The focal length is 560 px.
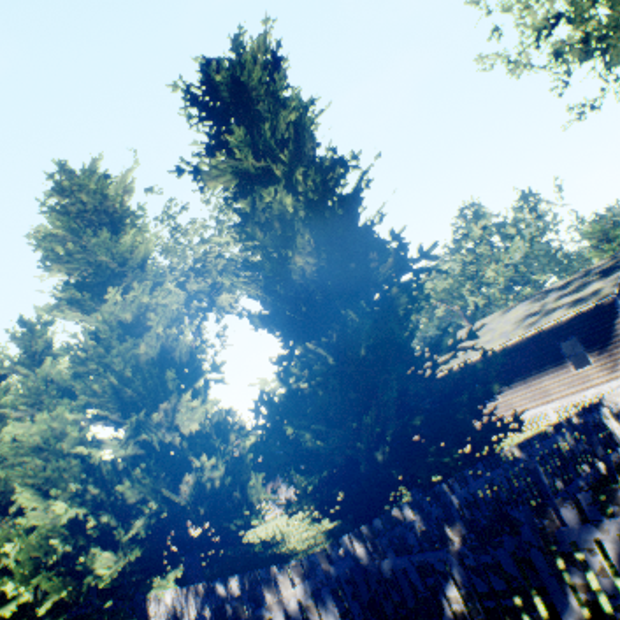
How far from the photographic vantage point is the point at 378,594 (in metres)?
6.74

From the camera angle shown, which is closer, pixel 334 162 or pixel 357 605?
pixel 357 605

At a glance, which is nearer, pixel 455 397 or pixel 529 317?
pixel 455 397

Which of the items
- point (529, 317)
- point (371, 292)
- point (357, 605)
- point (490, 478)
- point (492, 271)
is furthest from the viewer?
point (492, 271)

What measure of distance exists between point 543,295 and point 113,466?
85.5 feet

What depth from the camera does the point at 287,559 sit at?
58.1 feet

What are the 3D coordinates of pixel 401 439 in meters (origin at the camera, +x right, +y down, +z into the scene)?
(1.61, 2.33, 10.64)

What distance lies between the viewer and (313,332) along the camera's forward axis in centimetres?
1143

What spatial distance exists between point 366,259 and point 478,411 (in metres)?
3.79

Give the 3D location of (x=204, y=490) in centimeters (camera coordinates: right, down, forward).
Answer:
(-261, 433, 1373)

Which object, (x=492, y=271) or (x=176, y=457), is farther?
(x=492, y=271)

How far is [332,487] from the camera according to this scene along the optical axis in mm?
10260

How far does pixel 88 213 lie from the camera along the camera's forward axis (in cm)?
1647

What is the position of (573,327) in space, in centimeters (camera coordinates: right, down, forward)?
(1229, 71, 2793)

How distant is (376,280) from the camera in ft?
38.6

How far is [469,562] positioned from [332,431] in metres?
4.41

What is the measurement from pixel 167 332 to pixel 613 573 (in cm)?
1130

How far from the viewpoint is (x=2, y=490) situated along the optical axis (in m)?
21.4

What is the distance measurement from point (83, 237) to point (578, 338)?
896 inches

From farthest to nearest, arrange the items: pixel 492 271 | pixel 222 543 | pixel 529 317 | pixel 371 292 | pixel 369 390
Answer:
pixel 492 271
pixel 529 317
pixel 222 543
pixel 371 292
pixel 369 390

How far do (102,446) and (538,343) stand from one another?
22194 mm

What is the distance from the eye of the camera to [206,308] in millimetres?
39718

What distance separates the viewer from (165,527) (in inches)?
538
